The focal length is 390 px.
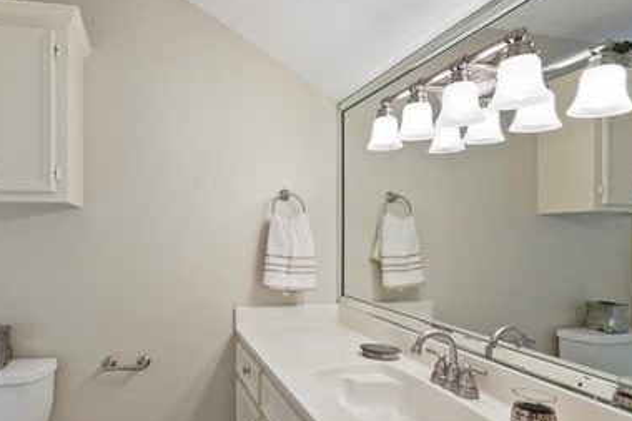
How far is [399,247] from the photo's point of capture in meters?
1.81

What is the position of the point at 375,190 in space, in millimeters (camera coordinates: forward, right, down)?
(1913, 238, -87)

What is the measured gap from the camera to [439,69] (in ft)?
5.23

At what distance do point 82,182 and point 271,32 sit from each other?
3.53 feet

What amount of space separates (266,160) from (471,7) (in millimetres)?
968

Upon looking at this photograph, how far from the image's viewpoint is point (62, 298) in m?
1.54

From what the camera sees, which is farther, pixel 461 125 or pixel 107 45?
pixel 107 45

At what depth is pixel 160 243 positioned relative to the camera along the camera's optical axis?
1717mm

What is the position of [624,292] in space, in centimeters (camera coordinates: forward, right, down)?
(106, 66, 19)

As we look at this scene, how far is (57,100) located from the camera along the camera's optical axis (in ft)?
4.32

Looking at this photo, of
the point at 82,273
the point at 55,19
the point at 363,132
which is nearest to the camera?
the point at 55,19

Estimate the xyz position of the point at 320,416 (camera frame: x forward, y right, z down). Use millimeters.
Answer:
(986, -1, 513)

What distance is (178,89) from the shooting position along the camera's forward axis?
1.76 metres

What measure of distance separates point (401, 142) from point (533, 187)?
538 millimetres

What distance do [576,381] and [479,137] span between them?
71 centimetres

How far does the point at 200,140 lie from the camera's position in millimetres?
1796

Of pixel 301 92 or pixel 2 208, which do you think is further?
pixel 301 92

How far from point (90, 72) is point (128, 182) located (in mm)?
519

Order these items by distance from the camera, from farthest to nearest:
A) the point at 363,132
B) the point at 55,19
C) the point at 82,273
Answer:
1. the point at 363,132
2. the point at 82,273
3. the point at 55,19

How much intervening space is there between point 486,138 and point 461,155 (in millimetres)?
169

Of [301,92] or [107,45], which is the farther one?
[301,92]

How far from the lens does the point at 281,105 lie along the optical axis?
1.96m

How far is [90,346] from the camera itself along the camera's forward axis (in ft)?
5.19
